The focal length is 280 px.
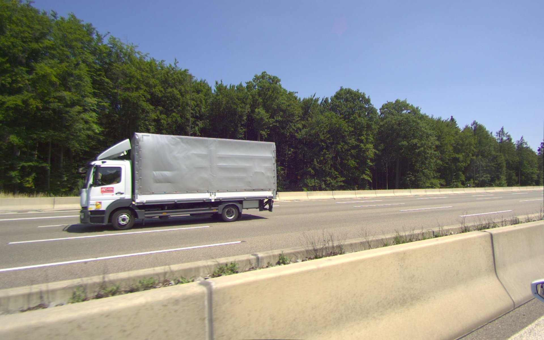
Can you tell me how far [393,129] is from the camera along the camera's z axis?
228 feet

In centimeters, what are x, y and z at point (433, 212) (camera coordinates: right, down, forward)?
(854, 205, 1489)

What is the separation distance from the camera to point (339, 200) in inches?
953

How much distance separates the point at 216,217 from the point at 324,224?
519 cm

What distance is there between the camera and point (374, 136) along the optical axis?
69690 mm

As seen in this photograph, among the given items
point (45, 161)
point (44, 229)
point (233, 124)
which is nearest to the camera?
point (44, 229)

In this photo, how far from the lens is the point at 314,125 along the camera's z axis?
58274 millimetres

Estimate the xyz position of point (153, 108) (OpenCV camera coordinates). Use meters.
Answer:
(-21.62, -10.91, 50.03)

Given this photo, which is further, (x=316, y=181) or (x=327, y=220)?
(x=316, y=181)

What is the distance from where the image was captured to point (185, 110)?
50.1 meters

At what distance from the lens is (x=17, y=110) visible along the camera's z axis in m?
36.3

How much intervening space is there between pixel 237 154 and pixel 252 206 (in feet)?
8.11

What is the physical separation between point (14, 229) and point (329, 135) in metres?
56.4

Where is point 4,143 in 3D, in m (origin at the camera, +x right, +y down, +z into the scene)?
(-35.09, -3.60, 36.30)

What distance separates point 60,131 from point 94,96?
27.1ft

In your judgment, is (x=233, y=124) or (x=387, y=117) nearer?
(x=233, y=124)

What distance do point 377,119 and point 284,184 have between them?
57254mm

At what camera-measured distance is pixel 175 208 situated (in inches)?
463

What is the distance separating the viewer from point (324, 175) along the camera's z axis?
60539mm

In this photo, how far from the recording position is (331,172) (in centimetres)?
6077

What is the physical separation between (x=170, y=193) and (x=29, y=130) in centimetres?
3910

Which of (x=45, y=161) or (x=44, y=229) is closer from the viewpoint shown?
(x=44, y=229)

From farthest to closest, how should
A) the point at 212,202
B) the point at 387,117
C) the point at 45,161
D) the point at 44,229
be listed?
the point at 387,117, the point at 45,161, the point at 212,202, the point at 44,229
